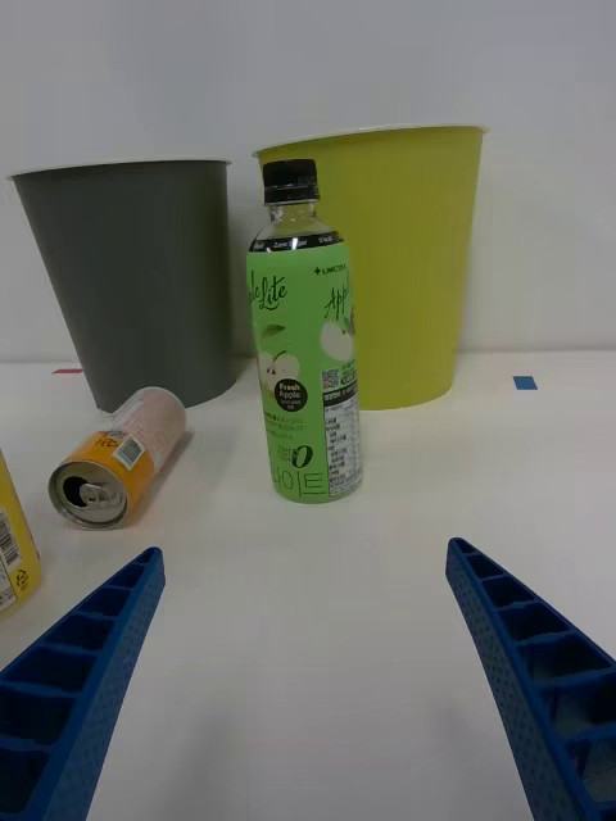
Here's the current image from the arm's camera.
1. What does the green-labelled bottle @ x=302, y=348 measure lengthwise (cm)? Round it. Leave out the unit.
21
2. How wide does the green-labelled bottle @ x=302, y=348 measure (cm)? Round it. Leave out the unit.
6
